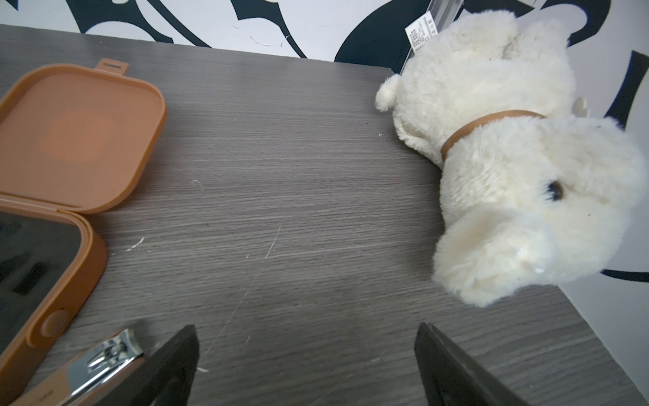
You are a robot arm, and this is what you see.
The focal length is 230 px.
**Up-down offset from the TCP line to the brown case at (70, 141), per the wrist camera, in inches?**
up 2.1 inches

**Estimate the left/right move needed to align the gripper with the brown case at (70, 141). Give it in inches.**
left 6.9 inches

**How much further along its pointing direction must the tool tip go to reach the level of the brown case at (70, 141), in inches?**
3.8 inches

**To get my fingers lined up with the brown-handled clipper at (98, 362), which way and how far do I move sideways, in inches?**
left 4.3 inches

**In the end effector's frame, where vertically is the brown-handled clipper at (98, 362) compared with the gripper's line of pointing, in inches?**
down 1.1 inches

